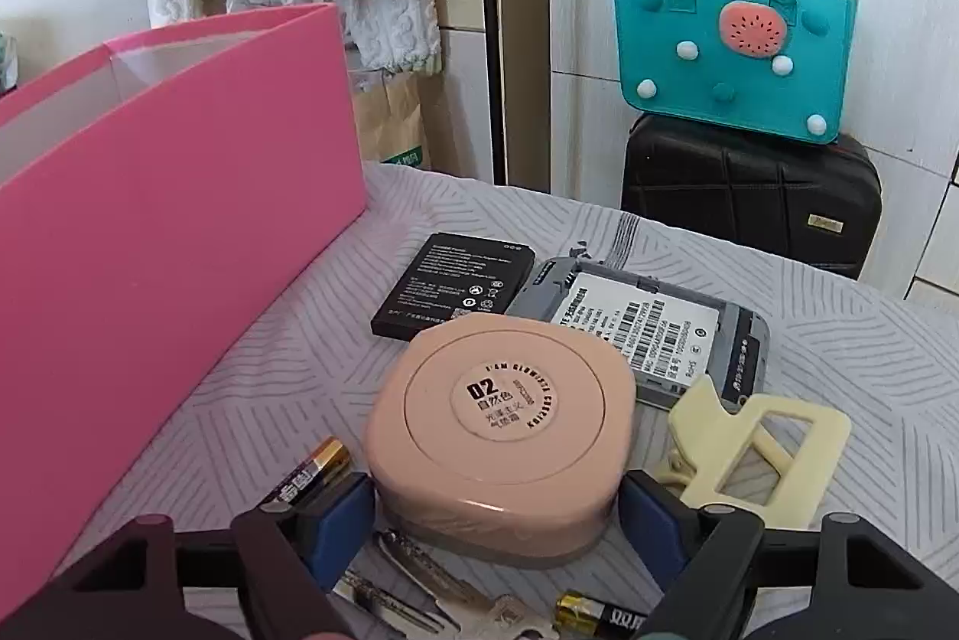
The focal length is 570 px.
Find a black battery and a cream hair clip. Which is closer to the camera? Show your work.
Black battery: at (453, 285), depth ≈ 23.3 cm
Cream hair clip: at (761, 450), depth ≈ 15.2 cm
Compare the depths: 15.2 < 23.3
Answer: cream hair clip
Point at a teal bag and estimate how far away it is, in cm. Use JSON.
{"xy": [736, 53], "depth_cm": 58.9}
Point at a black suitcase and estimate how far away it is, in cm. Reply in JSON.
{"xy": [745, 199], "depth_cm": 66.7}
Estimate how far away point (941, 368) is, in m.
0.193
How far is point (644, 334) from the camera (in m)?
0.212
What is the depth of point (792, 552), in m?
0.081
